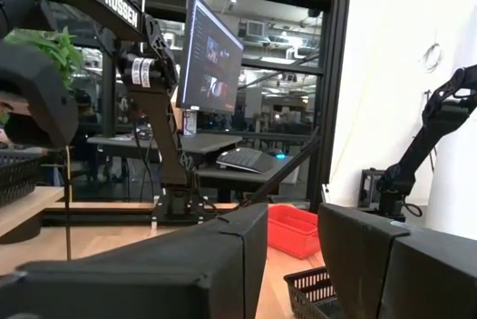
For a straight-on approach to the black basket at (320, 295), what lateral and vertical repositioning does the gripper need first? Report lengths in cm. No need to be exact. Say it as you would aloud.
Right by seven centimetres, then down by twenty-nine centimetres
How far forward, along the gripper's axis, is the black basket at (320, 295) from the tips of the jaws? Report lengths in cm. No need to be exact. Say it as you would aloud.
Twenty-six centimetres
